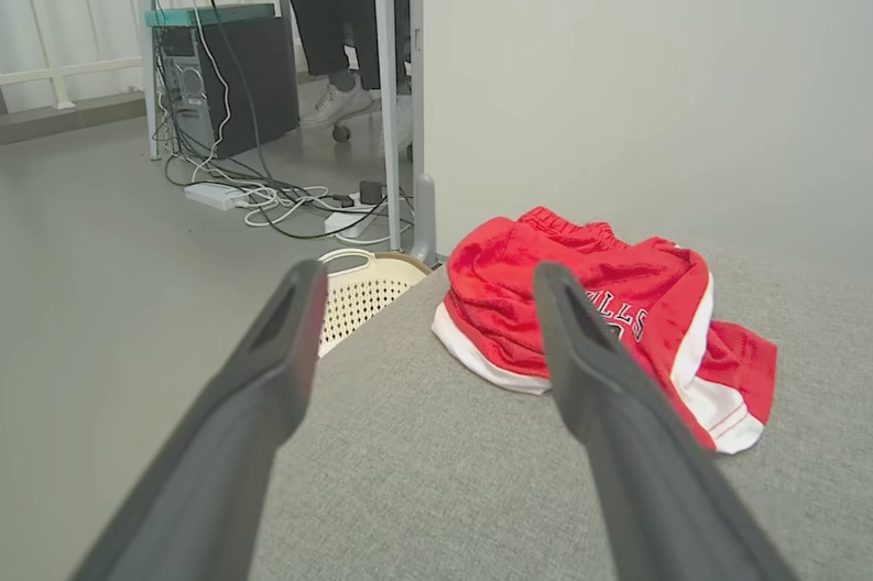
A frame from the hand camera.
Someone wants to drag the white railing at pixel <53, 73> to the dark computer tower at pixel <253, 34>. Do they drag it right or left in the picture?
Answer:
right
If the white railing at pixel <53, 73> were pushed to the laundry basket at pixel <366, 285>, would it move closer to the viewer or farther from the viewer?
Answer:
closer
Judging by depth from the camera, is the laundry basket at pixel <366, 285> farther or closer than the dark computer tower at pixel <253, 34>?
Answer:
closer
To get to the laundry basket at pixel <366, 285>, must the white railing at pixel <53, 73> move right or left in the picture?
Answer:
right
